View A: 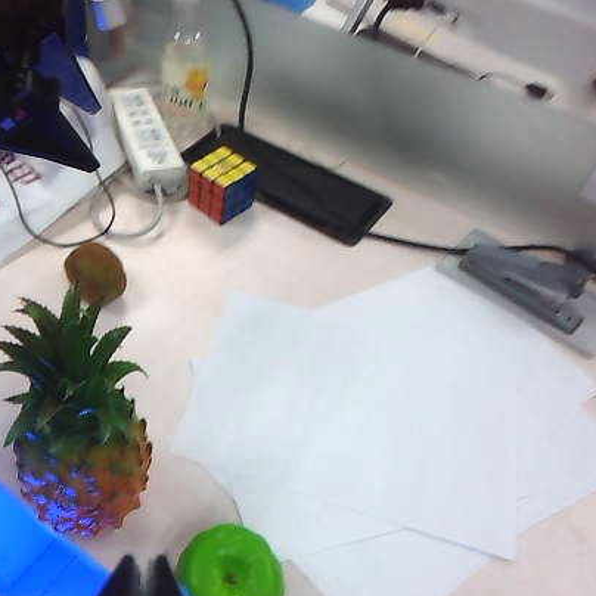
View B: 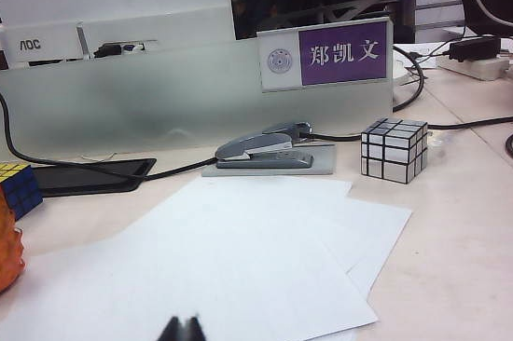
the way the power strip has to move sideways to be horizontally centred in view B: left.
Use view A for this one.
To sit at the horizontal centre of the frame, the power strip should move right.
